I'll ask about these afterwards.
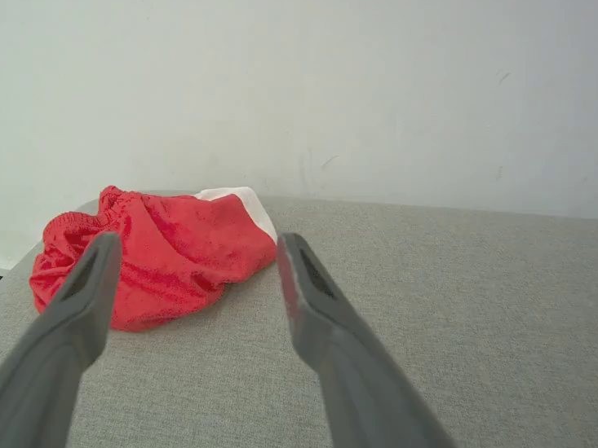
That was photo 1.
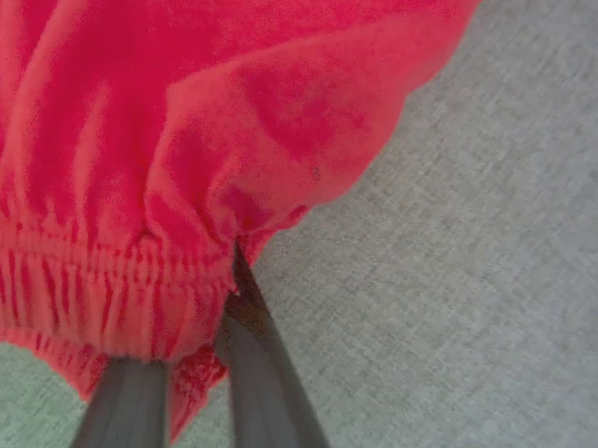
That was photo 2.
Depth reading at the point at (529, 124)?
14.1 centimeters

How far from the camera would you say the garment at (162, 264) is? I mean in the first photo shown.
28.7 centimeters

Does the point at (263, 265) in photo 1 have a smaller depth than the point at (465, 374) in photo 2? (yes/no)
no

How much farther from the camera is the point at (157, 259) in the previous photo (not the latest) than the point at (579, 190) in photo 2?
14.2 centimeters

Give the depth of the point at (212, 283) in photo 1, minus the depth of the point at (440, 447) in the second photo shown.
16.8 centimeters

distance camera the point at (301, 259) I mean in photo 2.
11.7 centimeters

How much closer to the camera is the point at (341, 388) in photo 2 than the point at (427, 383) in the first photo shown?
15.5 centimeters

